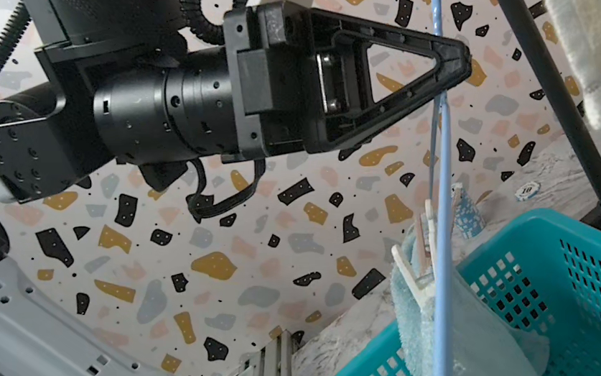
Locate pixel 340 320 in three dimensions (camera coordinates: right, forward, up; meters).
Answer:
(0.067, 0.754, -0.182)

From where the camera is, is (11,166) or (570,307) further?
(570,307)

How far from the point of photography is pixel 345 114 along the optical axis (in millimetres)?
236

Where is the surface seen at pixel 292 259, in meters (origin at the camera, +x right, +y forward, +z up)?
(-0.003, 0.833, -0.106)

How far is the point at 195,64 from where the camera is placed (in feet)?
0.94

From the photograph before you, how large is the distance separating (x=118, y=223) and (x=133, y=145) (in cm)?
52.8

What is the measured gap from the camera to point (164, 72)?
29.7 cm

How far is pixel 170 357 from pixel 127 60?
0.64 meters

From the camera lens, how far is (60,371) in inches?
19.41

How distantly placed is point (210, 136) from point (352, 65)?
0.09m

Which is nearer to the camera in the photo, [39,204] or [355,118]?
[355,118]

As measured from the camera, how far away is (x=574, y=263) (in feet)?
1.24

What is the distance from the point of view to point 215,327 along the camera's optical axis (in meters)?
0.85

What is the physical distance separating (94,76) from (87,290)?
58.5 cm

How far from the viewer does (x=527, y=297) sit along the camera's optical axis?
1.390 ft

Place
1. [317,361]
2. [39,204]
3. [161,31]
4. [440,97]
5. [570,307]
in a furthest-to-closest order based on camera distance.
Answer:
[39,204] > [317,361] > [570,307] > [161,31] > [440,97]

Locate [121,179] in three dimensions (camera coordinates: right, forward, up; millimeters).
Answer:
(-240, 805, 17)

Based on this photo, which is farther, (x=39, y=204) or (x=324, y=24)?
(x=39, y=204)

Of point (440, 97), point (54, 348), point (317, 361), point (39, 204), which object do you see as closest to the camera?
point (440, 97)

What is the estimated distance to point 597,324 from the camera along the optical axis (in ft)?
1.24

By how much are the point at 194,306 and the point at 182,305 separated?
0.02m

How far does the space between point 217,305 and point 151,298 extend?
0.09 metres

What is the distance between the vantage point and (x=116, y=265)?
831mm
